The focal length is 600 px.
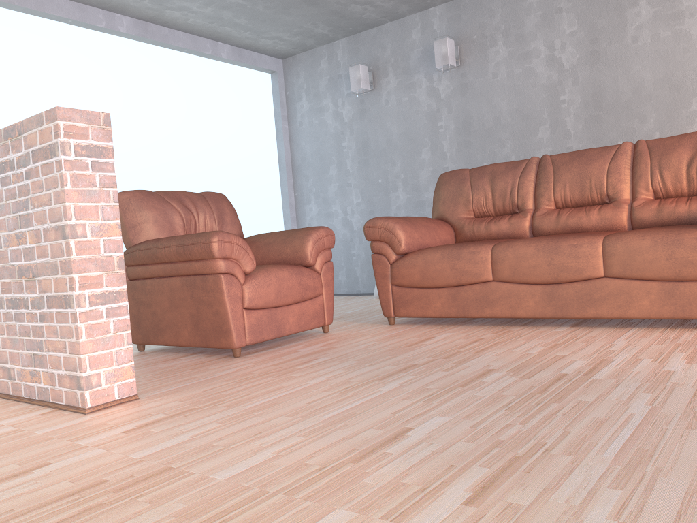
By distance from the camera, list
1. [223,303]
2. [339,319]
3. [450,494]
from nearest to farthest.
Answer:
[450,494] → [223,303] → [339,319]

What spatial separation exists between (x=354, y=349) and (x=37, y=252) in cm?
143

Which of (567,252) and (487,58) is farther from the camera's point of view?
(487,58)

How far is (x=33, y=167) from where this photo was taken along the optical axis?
7.13 ft

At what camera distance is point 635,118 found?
14.1 feet

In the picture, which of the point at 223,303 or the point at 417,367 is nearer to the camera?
the point at 417,367

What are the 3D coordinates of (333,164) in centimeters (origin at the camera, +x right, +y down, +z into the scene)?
(-14, -96, 596)

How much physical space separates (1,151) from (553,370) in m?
2.21

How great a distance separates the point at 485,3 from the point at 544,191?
2070 mm

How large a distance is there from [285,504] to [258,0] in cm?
438

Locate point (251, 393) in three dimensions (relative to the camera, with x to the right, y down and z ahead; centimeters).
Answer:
(-35, 48, 218)

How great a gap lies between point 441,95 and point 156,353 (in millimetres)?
3274

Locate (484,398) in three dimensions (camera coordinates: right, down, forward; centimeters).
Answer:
(42, 42, 184)

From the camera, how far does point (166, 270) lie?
3.07 metres

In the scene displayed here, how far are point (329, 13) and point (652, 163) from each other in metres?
3.01

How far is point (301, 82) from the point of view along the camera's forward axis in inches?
241

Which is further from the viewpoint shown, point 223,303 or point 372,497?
point 223,303

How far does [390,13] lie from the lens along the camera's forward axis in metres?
5.25

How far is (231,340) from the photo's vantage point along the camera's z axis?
2.91 m

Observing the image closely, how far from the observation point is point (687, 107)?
4.10 metres

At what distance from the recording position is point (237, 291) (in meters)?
2.94

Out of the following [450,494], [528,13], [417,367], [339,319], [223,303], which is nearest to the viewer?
[450,494]

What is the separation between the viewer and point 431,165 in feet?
17.4
